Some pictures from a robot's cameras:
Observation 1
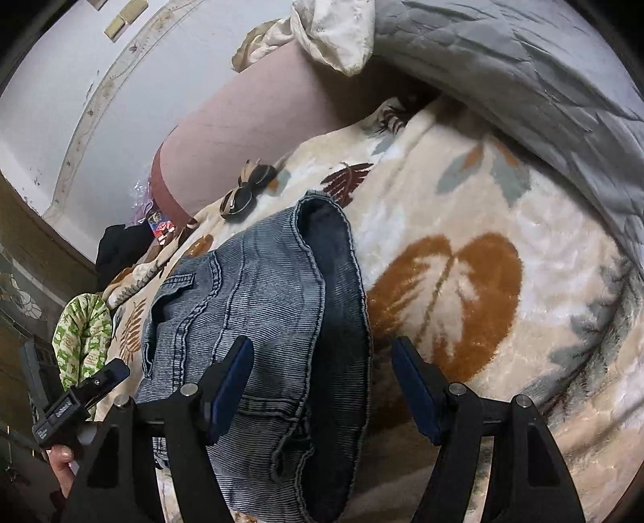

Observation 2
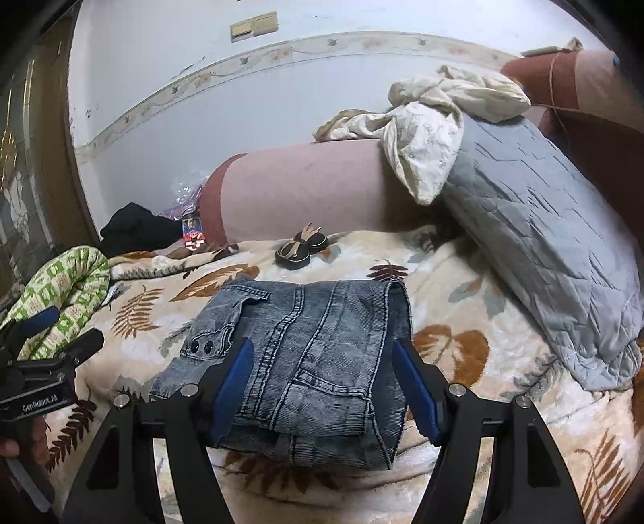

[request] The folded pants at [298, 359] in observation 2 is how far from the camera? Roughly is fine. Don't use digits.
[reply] twenty-one centimetres
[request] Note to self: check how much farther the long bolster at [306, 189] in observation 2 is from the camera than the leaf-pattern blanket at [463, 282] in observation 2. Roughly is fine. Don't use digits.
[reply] nineteen centimetres
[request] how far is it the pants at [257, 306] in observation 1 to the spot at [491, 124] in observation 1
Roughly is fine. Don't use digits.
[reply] twenty-seven centimetres
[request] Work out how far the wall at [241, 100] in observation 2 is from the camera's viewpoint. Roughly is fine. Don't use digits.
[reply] sixty-four centimetres
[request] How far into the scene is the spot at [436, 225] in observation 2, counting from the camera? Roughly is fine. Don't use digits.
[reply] forty-three centimetres
